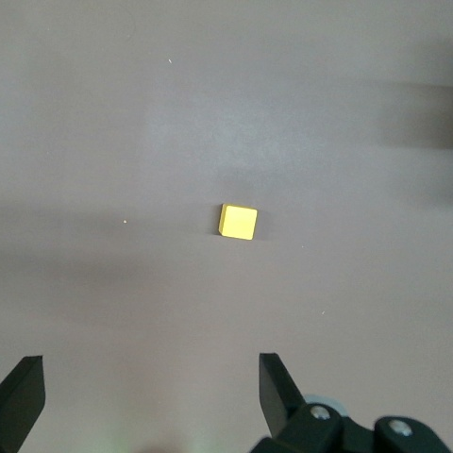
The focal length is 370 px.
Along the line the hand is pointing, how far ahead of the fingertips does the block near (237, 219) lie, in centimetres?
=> About 42.5 centimetres along the axis.
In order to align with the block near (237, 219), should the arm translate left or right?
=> Right.
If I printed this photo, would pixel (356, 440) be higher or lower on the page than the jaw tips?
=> Pixel (356, 440) is lower in the photo.
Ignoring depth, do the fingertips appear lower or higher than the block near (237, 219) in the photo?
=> In the photo, the fingertips appear lower than the block near (237, 219).
